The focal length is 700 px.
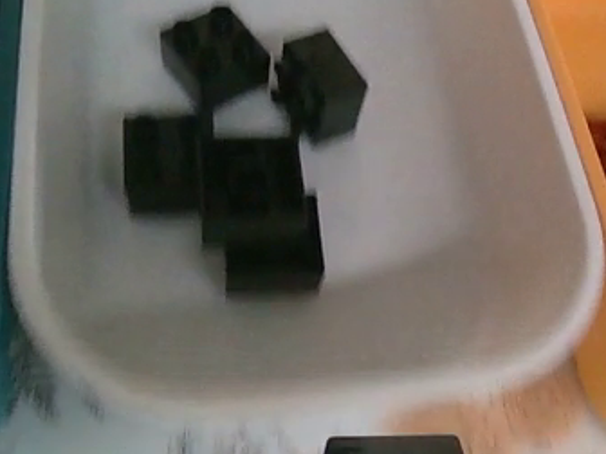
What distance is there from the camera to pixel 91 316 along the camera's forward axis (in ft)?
0.761

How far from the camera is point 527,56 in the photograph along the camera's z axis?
9.21 inches

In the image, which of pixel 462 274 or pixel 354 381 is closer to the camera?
pixel 354 381

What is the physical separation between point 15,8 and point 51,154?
4.6 centimetres

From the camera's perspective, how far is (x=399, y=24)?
1.039ft

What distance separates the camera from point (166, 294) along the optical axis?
24.4cm

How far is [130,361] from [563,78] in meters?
0.170

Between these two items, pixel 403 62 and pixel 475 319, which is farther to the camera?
pixel 403 62

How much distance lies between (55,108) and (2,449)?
0.105 m

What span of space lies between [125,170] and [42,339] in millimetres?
89

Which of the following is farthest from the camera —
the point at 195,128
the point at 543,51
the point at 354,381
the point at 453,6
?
the point at 453,6

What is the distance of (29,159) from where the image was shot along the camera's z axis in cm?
19.3

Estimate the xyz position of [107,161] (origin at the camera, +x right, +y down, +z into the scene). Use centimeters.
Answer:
(-7.0, -2.4, 26.1)

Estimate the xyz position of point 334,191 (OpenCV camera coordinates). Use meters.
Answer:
(0.013, -0.014, 0.273)

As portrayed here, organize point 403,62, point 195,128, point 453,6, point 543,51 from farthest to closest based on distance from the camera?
point 403,62
point 453,6
point 195,128
point 543,51

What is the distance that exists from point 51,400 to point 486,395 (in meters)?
0.145

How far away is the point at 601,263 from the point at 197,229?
0.455 feet

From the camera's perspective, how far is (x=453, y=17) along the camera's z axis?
289 millimetres

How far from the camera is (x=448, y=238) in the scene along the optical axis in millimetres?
267

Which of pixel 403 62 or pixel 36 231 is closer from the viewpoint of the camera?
pixel 36 231

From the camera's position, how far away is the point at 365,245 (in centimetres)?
26.3

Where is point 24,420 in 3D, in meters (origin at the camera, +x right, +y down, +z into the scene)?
(-0.086, 0.060, 0.224)

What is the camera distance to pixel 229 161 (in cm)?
21.9
